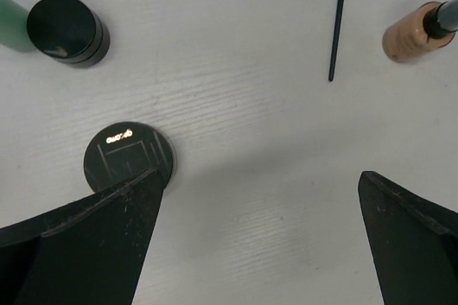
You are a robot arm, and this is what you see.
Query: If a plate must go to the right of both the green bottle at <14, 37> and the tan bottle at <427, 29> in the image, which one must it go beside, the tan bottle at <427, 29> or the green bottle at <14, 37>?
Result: the tan bottle
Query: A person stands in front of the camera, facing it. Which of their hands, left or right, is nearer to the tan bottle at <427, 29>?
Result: left
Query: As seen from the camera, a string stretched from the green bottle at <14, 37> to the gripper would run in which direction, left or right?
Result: right
